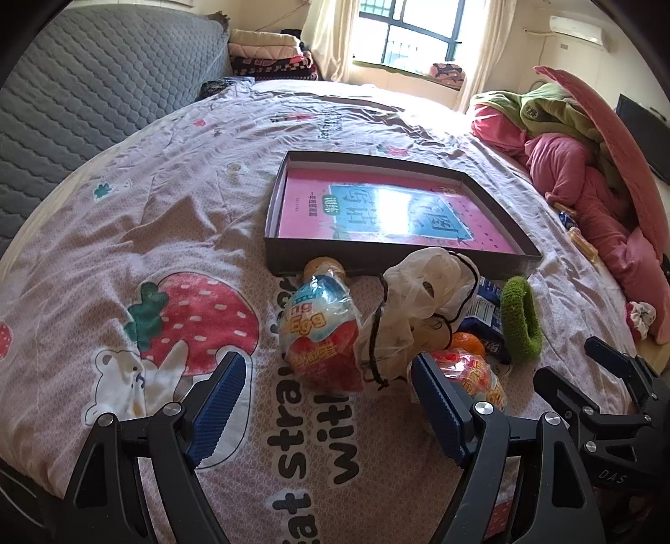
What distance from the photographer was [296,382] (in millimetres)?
160

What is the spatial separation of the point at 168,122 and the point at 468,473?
32.90 inches

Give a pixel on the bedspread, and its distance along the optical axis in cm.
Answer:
[125,251], 21.1 cm

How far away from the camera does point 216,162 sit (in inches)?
13.11

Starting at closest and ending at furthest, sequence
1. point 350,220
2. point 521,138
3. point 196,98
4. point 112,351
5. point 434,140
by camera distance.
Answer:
point 112,351
point 350,220
point 434,140
point 521,138
point 196,98

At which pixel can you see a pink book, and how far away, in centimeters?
[389,213], 29.1 centimeters

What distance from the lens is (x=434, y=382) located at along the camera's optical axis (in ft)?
0.29

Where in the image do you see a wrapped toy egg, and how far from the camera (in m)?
(320, 330), 0.137 m

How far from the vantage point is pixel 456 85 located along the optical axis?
200.8cm

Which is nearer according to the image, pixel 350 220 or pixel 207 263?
pixel 207 263

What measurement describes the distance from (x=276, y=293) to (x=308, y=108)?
67.3 centimetres

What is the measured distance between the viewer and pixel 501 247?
272mm

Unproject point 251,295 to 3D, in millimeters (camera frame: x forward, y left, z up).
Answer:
(190, 60, -6)

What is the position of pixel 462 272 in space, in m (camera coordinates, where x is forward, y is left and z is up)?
(0.148, -0.083, 0.009)

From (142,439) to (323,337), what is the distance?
0.330ft

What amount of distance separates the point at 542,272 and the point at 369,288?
276 mm

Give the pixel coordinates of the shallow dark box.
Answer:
(389, 263)

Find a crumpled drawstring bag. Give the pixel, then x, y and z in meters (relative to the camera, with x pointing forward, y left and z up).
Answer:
(415, 309), at (0.124, -0.042, -0.011)

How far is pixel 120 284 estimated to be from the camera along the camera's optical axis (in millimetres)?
170

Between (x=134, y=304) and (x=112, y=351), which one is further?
(x=134, y=304)

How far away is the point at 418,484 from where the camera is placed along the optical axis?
116 millimetres

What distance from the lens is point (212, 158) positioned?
0.34 metres
